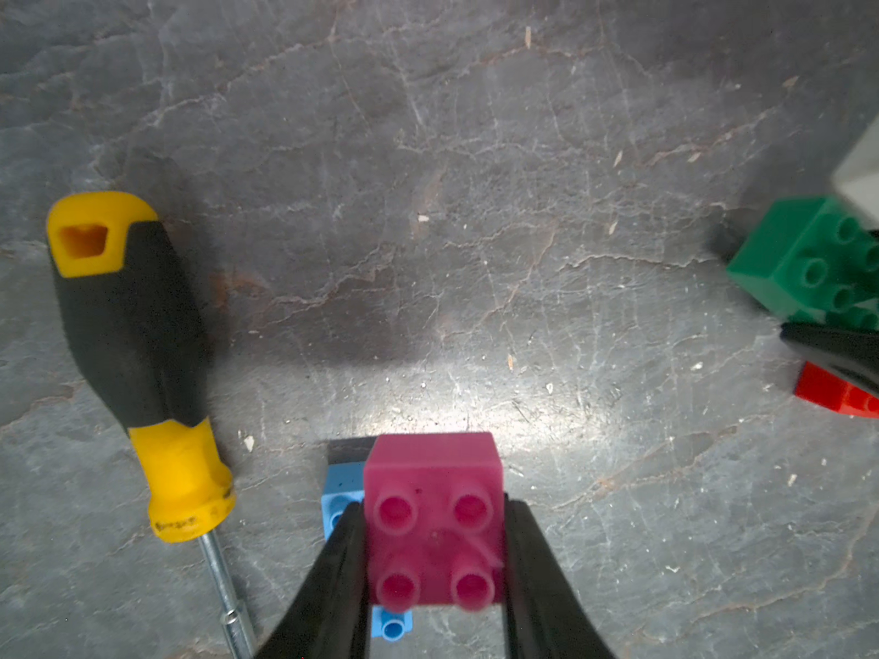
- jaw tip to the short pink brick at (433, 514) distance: 0.6 inches.
